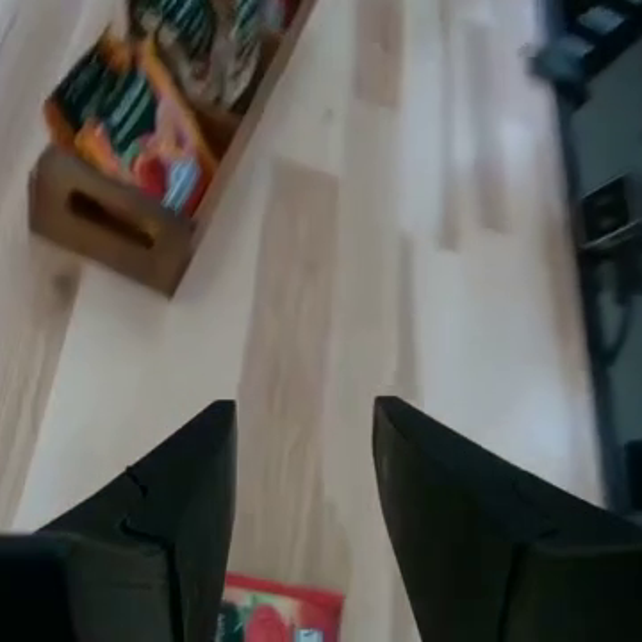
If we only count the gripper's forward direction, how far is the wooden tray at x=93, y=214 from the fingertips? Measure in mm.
162

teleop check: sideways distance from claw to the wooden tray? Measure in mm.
84 to the left

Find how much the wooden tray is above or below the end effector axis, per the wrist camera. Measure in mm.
14 up

